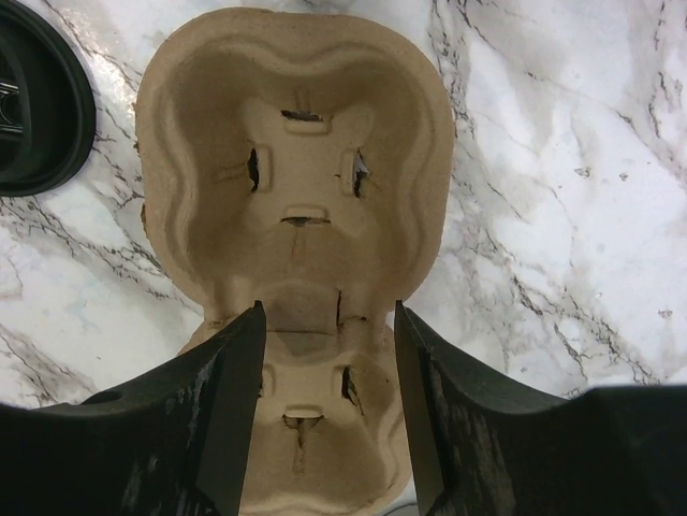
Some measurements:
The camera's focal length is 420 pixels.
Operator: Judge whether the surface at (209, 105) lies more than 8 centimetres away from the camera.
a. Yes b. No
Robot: a
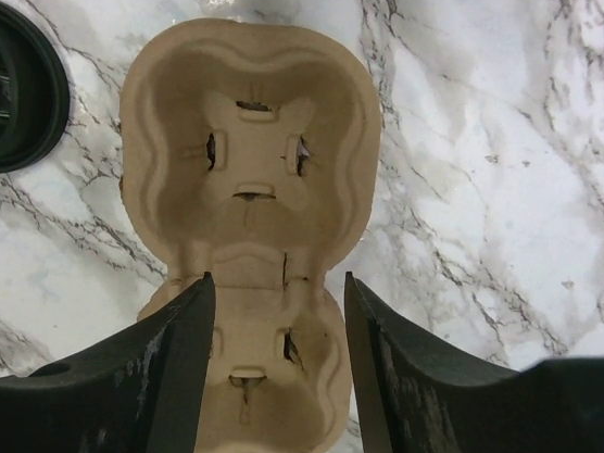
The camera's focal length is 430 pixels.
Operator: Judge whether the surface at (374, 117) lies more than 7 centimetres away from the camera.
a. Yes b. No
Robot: a
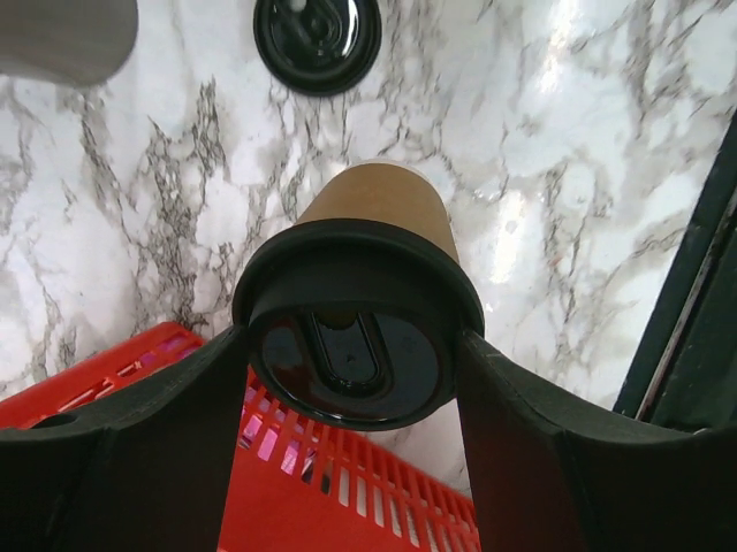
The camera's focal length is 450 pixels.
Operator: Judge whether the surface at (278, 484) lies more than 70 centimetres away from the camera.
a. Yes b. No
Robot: b
